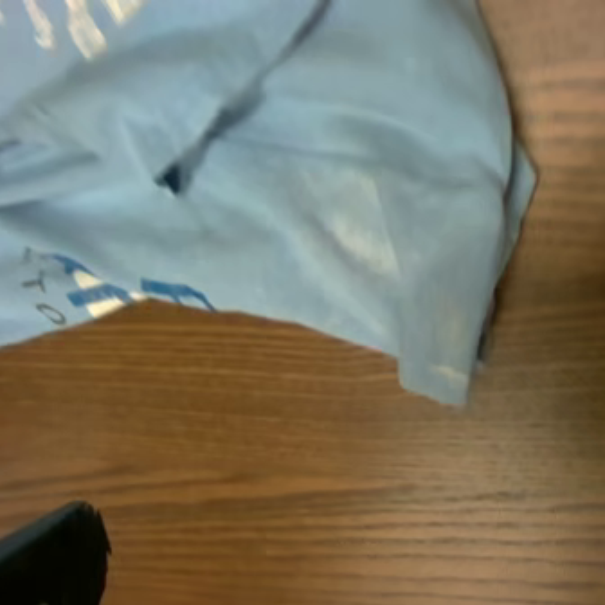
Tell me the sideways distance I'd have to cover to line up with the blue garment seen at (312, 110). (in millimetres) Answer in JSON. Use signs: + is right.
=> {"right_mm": -25}
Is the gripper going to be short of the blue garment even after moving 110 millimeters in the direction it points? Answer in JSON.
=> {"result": true}
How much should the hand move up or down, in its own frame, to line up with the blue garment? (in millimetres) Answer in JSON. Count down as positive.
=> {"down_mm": -52}
